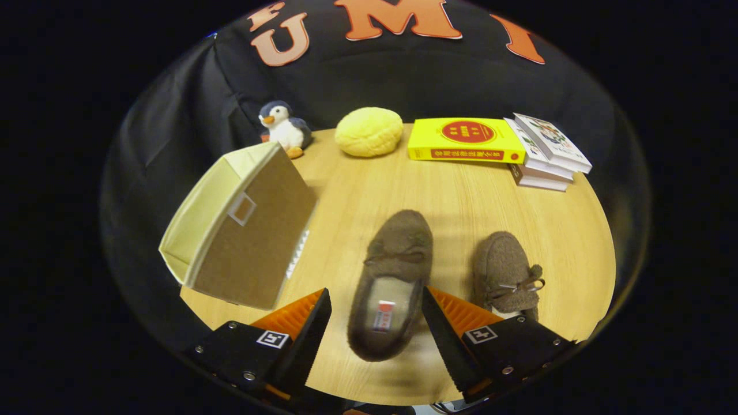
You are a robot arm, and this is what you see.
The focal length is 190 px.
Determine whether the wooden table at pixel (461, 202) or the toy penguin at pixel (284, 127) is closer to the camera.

The wooden table.

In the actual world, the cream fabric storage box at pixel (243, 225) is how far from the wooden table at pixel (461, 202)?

34.4 cm.

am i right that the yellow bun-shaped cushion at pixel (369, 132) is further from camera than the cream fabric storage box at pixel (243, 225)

Yes.

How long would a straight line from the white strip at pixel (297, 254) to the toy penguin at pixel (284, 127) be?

42.2 cm.

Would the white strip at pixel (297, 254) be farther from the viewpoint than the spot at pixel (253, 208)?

Yes.

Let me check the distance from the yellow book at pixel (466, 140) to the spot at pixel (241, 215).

43.8 cm.

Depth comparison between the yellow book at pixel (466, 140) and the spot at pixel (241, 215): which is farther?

The yellow book at pixel (466, 140).

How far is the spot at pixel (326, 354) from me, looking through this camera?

20.0 cm.

